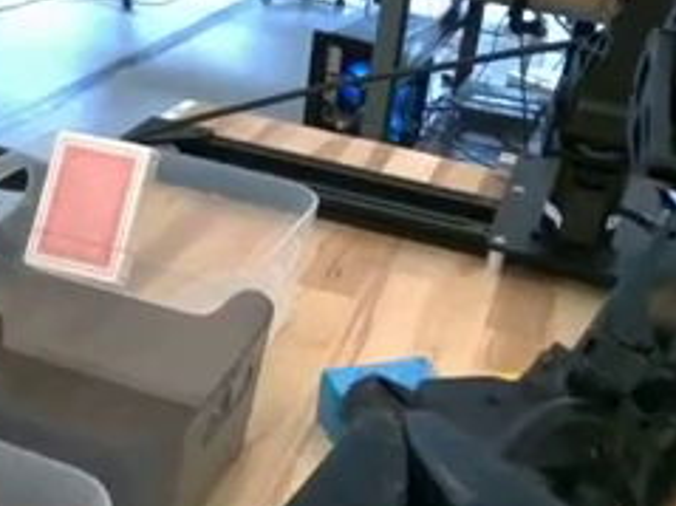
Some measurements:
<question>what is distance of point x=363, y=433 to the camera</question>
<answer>roughly 3.8 inches</answer>
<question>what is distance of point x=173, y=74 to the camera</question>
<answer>roughly 141.4 inches</answer>
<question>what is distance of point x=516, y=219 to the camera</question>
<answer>roughly 28.3 inches</answer>
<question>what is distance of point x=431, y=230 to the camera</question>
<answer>roughly 28.3 inches</answer>
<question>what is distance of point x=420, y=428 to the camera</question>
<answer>roughly 3.9 inches</answer>
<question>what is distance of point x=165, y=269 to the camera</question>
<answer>roughly 25.2 inches</answer>
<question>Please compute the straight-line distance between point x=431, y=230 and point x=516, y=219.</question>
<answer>roughly 2.6 inches</answer>
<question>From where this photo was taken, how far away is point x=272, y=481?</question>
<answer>roughly 18.2 inches</answer>
